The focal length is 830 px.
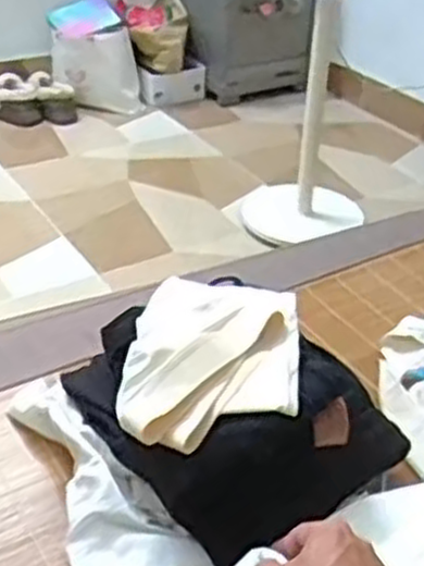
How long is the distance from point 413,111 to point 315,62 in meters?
0.744

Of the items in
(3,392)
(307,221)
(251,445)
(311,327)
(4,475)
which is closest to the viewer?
(251,445)

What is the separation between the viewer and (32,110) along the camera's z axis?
2.565 metres

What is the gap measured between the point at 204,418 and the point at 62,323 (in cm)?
33.6

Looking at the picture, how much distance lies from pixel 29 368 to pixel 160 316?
0.713 feet

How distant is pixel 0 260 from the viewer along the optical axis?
2.041 metres

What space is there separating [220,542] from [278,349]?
167 millimetres

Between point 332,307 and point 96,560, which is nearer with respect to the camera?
point 96,560

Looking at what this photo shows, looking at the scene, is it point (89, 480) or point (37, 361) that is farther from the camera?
point (37, 361)

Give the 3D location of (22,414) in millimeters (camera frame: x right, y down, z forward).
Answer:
(-186, 128, 829)

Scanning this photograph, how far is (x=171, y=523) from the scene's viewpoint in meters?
0.711

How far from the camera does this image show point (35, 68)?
2616mm

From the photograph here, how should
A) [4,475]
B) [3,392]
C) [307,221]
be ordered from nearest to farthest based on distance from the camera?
[4,475], [3,392], [307,221]

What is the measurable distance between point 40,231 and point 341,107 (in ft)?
3.482

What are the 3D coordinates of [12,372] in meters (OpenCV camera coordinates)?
(-0.214, 0.096, 0.907)

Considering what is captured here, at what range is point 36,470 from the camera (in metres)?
0.797

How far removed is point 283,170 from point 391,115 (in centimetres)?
56.6

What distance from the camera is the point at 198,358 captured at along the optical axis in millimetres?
711

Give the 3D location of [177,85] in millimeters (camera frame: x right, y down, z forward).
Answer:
(-110, -633, 2647)

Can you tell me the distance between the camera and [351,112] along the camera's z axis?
2554 mm

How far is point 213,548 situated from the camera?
0.690 m

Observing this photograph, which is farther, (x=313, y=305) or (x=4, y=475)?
(x=313, y=305)

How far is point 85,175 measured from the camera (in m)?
2.258
